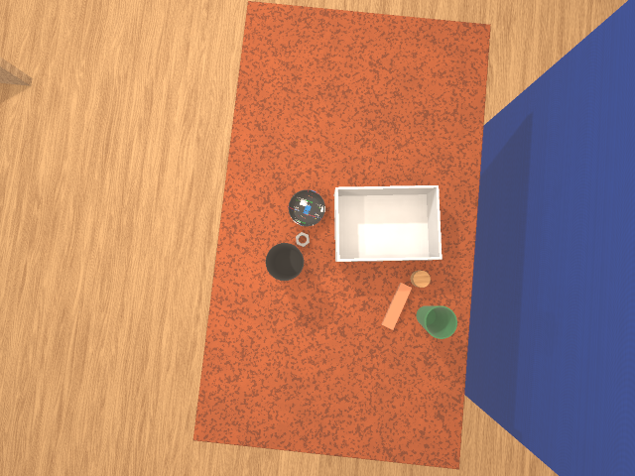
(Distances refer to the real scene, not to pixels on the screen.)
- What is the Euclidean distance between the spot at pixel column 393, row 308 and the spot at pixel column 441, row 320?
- 11.5 centimetres
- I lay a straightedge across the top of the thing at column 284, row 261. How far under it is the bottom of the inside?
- 10.9 centimetres
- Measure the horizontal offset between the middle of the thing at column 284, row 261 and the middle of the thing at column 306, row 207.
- 14.3 centimetres
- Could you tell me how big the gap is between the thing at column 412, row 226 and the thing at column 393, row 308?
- 5.5 centimetres
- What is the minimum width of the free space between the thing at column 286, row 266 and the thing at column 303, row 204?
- 6.0 centimetres
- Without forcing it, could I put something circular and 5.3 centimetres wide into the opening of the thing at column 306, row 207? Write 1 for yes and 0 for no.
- 1
